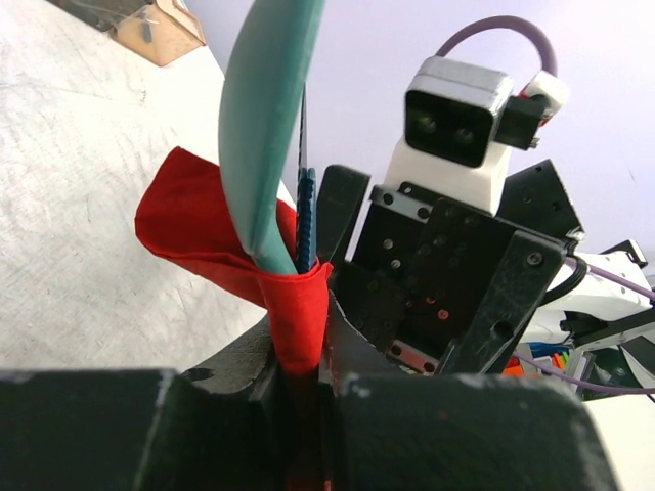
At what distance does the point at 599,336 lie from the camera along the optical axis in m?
0.451

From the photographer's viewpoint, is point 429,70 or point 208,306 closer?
point 429,70

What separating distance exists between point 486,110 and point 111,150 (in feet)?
1.094

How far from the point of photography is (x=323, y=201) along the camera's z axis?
201 millimetres

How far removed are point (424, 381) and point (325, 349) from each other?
5.9 cm

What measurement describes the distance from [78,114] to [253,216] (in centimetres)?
35.4

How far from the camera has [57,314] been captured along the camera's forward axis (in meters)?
0.275

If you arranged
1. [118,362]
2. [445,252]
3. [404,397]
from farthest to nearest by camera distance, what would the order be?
1. [118,362]
2. [445,252]
3. [404,397]

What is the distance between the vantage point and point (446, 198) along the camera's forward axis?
19.5 centimetres

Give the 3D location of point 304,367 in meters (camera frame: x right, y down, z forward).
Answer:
(-0.004, 0.023, 0.079)

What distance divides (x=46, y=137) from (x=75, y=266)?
0.105 m

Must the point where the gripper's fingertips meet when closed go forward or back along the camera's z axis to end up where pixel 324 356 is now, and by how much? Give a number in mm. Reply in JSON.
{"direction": "back", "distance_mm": 63}

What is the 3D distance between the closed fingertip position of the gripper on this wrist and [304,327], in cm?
6.4

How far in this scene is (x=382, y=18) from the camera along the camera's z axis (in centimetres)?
60.9

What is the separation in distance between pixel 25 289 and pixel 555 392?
0.314m

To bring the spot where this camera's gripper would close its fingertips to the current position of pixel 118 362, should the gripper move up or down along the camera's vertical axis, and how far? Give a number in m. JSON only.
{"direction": "down", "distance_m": 0.069}

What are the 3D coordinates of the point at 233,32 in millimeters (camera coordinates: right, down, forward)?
(-149, -355, 651)

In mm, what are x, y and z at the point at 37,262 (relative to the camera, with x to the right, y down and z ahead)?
(-198, 8, 273)

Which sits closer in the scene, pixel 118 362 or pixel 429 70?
pixel 429 70

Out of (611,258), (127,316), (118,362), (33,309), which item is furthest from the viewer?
(611,258)

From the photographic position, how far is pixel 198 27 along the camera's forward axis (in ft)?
1.531

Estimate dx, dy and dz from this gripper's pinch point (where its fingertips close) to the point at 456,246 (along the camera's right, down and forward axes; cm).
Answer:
(6.9, -1.9, 4.5)

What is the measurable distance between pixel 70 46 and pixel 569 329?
59.7 centimetres

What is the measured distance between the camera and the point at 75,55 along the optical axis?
14.29 inches

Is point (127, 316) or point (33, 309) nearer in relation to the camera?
point (33, 309)

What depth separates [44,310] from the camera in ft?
0.878

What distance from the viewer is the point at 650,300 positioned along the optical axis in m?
0.402
